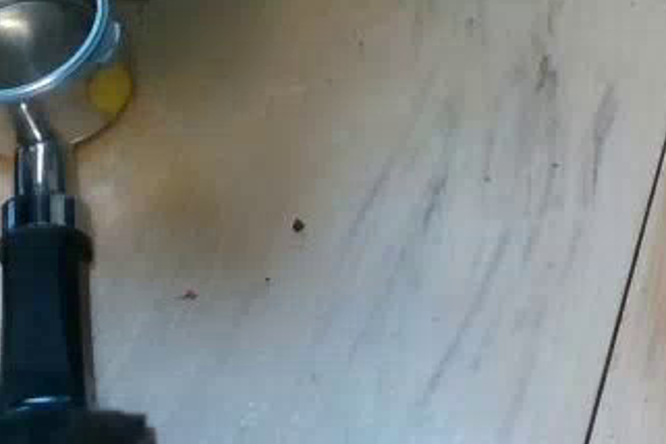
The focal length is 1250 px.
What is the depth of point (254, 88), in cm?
40.3
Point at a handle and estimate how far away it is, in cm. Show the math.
Location: (46, 256)
Edges: (1, 352), (86, 356)
Span in pixels = √((86 - 1)² + (356 - 352)²) = 85 px
Physical span ≈ 2.2 cm
Distance = focal length · physical span / span in pixels = 1250 · 2.2 / 85 = 32.4 cm
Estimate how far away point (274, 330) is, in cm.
36.9
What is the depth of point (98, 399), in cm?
35.9
